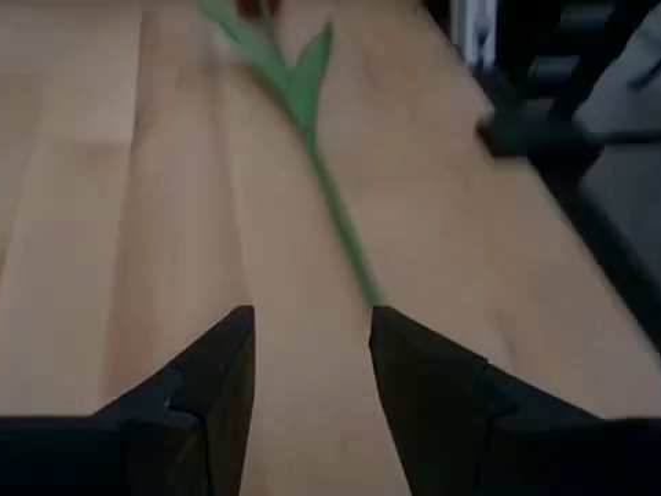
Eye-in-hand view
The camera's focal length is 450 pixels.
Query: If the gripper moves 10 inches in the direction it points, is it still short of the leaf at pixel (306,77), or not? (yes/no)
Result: No.
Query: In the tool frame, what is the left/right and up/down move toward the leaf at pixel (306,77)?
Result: 0.2 inches right, then 2.4 inches up.
